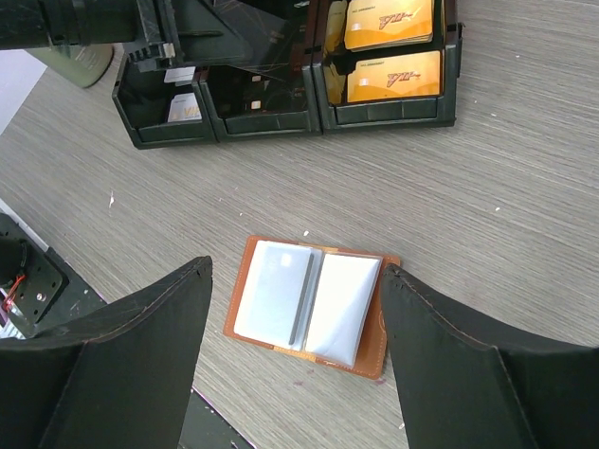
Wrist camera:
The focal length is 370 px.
Operator: depth from camera for the point at (x=162, y=107)
(in cm) Reply in plain English.
Robot: Estimated at 47.9 centimetres.
Operator: From the camera's point of view, is the point at (x=384, y=295) more than 24 centimetres away?
Robot: no
Operator: For this image, determine the depth of the point at (x=435, y=237). (in cm) Reply in plain English.
Robot: Its depth is about 32.4 centimetres.
Operator: Relative to the camera, is the point at (x=137, y=187) nearer than the point at (x=317, y=403)?
Robot: no
